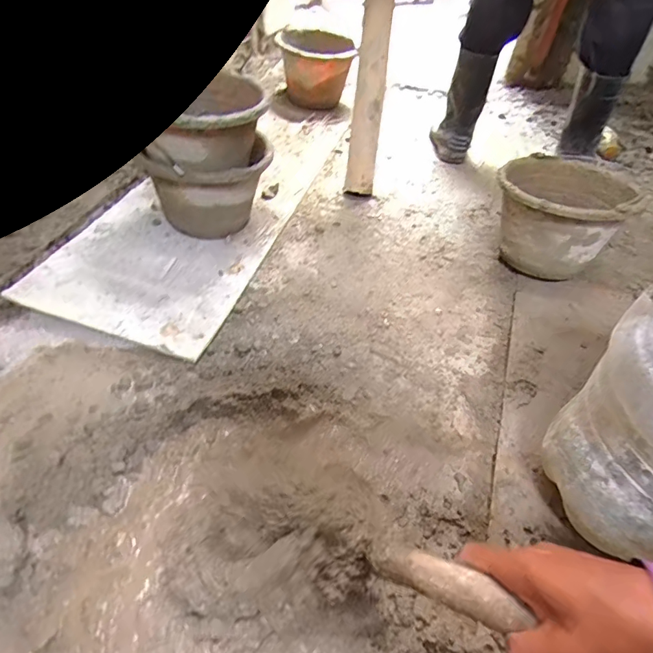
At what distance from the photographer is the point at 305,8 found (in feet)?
6.87

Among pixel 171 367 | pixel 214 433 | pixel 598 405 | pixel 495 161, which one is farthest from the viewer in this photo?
pixel 495 161

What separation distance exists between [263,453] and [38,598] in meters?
0.24

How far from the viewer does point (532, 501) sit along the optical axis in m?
0.57

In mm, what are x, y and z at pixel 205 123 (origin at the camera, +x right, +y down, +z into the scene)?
(-178, -297, 672)

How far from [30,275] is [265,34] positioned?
1149mm

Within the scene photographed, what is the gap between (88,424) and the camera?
0.59m

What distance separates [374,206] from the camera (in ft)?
3.33

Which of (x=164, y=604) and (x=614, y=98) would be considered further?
(x=614, y=98)

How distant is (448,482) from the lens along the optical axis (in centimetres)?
58.9

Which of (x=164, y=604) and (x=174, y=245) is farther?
(x=174, y=245)

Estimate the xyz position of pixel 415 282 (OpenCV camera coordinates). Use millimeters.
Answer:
(164, -80, 845)

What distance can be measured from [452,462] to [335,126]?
1.00 metres

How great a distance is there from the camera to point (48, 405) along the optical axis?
2.028ft

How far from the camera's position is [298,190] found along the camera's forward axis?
102.1 centimetres

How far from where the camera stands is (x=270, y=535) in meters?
0.38

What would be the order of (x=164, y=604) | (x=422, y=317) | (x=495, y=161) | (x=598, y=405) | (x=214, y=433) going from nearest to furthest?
(x=164, y=604)
(x=598, y=405)
(x=214, y=433)
(x=422, y=317)
(x=495, y=161)

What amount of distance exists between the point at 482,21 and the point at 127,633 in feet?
4.05

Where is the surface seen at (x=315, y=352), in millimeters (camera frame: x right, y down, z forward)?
(-17, 41, 719)

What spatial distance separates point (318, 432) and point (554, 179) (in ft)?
2.16

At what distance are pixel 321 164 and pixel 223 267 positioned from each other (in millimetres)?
440

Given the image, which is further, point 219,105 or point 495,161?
point 495,161

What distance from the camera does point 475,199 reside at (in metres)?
1.04
